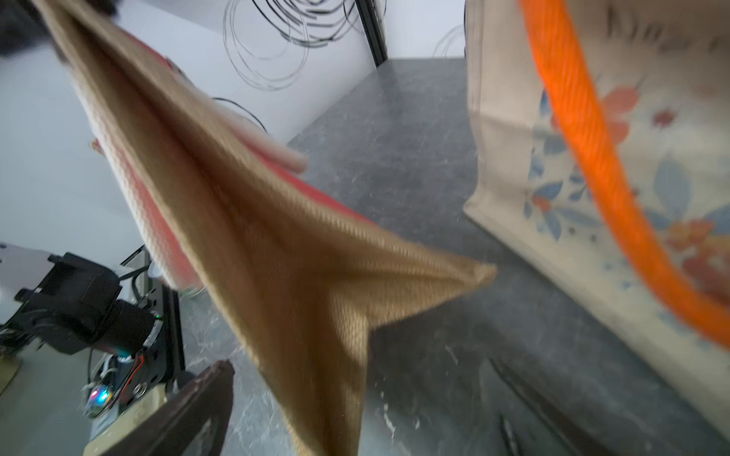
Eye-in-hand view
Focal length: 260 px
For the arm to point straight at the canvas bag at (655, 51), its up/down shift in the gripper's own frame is 10.3cm up.
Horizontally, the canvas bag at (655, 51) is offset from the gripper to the right.
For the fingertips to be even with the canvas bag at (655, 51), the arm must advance 7.6cm.
